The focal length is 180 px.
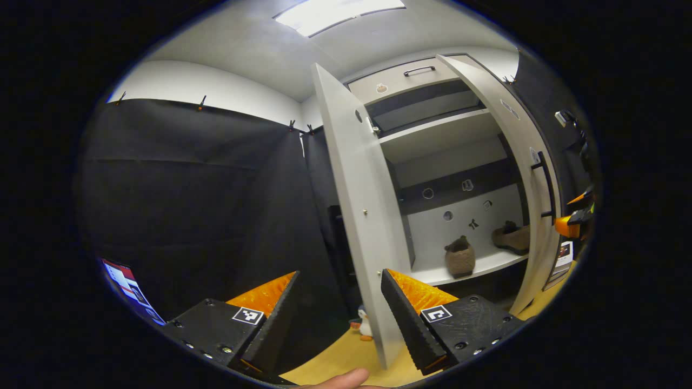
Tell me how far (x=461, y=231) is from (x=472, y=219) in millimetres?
70

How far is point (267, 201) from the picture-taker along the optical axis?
2.502 ft

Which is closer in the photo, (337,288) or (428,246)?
(428,246)

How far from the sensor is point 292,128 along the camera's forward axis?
1.057m

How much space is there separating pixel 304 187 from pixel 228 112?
2.219ft

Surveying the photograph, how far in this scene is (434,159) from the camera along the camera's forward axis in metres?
0.629

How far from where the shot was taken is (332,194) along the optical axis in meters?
1.011

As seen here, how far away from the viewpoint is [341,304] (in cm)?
88.3

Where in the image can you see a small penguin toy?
[365,324]

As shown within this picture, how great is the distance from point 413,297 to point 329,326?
1.046 metres

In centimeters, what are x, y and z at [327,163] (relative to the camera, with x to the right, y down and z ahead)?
(-10.5, -23.4, 105.2)

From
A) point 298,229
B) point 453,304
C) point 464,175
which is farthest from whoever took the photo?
point 298,229

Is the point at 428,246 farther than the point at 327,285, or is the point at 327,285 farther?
the point at 327,285

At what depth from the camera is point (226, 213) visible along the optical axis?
0.584 metres

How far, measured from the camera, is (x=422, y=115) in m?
0.579

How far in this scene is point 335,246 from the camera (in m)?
0.984

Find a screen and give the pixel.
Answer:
(126, 286)

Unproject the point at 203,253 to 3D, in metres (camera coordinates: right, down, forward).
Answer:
(-0.524, 0.239, 0.444)

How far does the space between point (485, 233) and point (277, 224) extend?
0.927 meters
